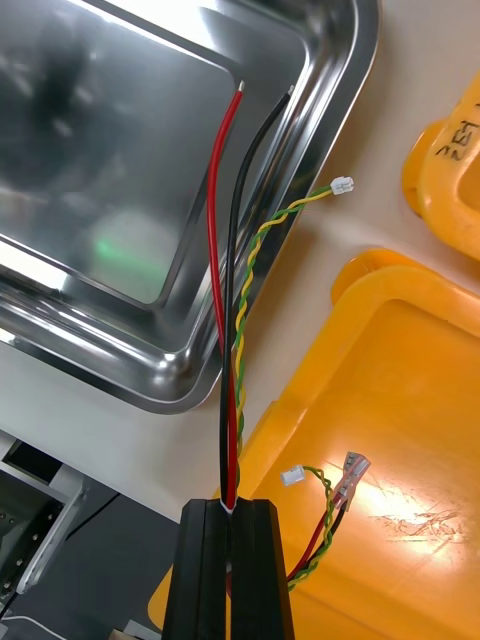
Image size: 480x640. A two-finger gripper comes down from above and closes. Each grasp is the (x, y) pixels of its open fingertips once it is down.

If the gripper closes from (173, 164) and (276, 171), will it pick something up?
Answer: Yes

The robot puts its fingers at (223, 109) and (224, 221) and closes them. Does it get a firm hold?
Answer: No

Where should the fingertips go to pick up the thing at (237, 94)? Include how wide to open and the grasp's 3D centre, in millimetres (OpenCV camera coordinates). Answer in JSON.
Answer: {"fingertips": [[196, 138], [251, 141]], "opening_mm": 27, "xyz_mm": [-4, -87, 190]}

